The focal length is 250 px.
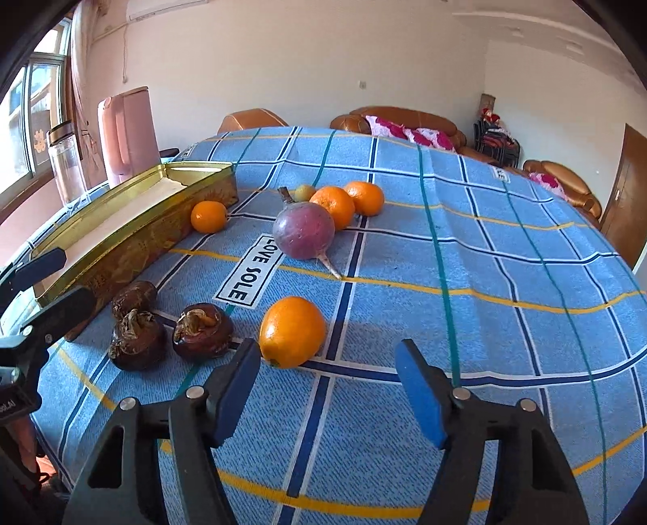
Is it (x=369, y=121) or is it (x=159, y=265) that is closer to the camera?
(x=159, y=265)

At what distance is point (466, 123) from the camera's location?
291.3 cm

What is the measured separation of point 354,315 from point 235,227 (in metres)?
0.163

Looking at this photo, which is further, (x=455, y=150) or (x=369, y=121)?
(x=455, y=150)

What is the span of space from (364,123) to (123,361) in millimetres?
2626

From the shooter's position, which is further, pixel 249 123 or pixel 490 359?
pixel 249 123

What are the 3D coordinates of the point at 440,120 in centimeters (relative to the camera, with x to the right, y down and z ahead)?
(149.2, -207.5, 252.5)

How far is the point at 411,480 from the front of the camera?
0.084 m

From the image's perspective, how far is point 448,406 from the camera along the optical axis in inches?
2.52

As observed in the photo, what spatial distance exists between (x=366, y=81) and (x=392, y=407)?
10.129 ft

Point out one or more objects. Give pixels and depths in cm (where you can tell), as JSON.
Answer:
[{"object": "small yellow-green fruit", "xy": [305, 193]}, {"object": "counter", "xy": [486, 243], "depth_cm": 24.2}]

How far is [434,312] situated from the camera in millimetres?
167

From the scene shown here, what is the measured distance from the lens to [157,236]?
201mm

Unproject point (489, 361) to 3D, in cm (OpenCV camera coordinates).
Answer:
(10.8, 5.5, 13.1)

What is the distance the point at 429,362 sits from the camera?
0.136 metres

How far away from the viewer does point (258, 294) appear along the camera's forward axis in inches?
7.00

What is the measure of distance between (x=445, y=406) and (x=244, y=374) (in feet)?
0.237

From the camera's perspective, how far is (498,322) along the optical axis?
15.7 centimetres
